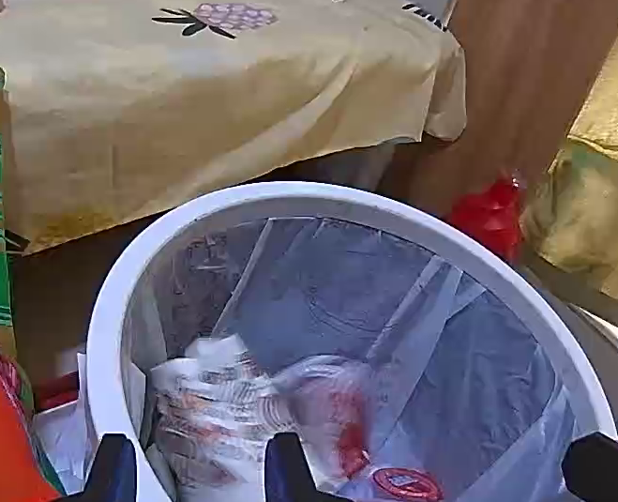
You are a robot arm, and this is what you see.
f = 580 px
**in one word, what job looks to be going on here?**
disposal

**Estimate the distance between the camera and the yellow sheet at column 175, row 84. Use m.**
0.587

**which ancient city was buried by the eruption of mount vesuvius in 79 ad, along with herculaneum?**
pompeii was buried by that eruption.

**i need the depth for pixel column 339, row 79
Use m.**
0.773

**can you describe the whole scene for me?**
a round white-rimmed bin with a thin pale liner fills the lower part of the view, with some blurry printed, crumpled-looking items and a bit of red inside. dark gripper tips poke in along the bottom edge. behind it there's a surface draped in a yellowish cloth with a purple fruit print, plus a brown wood-look panel and something shiny and red off to the right.

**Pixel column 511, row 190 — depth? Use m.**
0.991

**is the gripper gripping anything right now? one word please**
no

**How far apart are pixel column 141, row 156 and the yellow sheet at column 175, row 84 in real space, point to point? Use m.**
0.086

